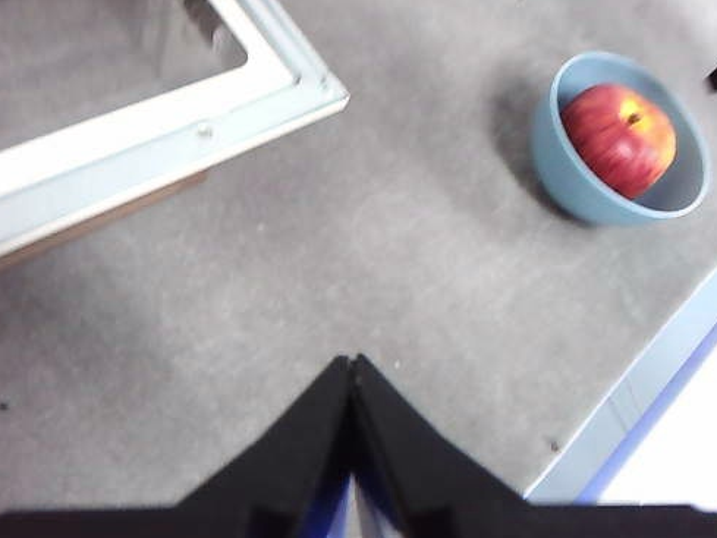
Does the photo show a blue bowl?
yes
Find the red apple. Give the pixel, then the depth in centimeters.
(618, 135), 41.4 centimeters
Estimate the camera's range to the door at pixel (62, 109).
34.1 centimeters
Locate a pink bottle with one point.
not found
